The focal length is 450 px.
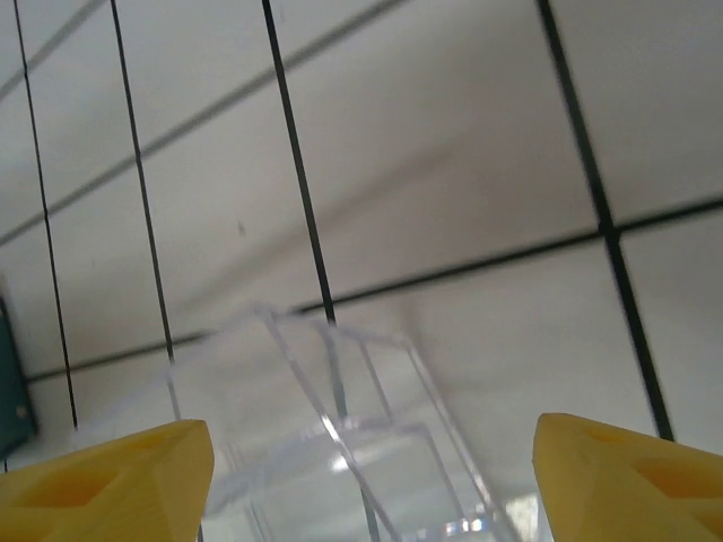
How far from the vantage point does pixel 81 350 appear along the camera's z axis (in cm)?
26.4

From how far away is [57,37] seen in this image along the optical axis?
0.274 m

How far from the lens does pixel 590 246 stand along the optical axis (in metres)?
0.129

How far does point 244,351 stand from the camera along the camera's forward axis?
198 mm

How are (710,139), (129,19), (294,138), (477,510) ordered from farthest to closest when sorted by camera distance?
1. (129,19)
2. (294,138)
3. (477,510)
4. (710,139)

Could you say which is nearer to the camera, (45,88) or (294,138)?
(294,138)

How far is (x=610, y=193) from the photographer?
0.126 meters

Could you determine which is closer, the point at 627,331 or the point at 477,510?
the point at 627,331

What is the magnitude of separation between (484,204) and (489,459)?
0.082m

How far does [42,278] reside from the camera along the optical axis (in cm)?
28.6

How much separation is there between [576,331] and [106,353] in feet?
0.793

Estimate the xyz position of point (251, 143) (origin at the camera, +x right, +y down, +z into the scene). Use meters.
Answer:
(-0.048, -0.058, 0.194)

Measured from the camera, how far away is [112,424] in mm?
249

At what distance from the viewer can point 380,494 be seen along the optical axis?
0.540 ft

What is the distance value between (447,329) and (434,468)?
49mm

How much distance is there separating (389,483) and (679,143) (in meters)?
0.141

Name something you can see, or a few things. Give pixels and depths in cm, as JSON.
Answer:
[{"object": "card holder", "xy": [329, 425], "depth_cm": 17.5}]

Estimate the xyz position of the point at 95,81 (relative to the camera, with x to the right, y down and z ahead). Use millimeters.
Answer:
(-153, -112, 254)
